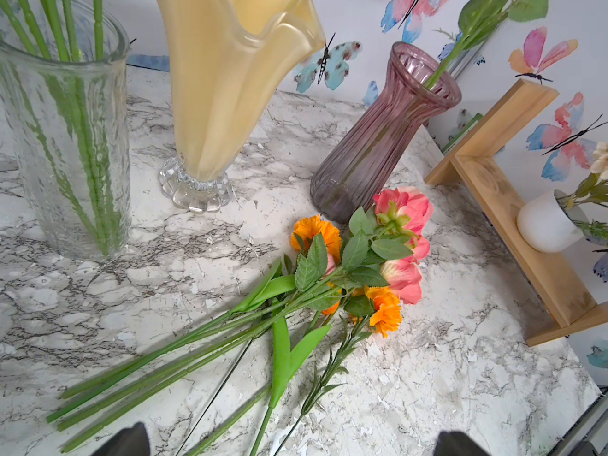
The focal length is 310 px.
Operator: Does the pink rose at <401, 273> stretch wider than 8.1 centimetres? (yes/no)
Robot: no
Operator: How far back from the lens is the pink rose at <401, 273>?
Robot: 38.8 centimetres
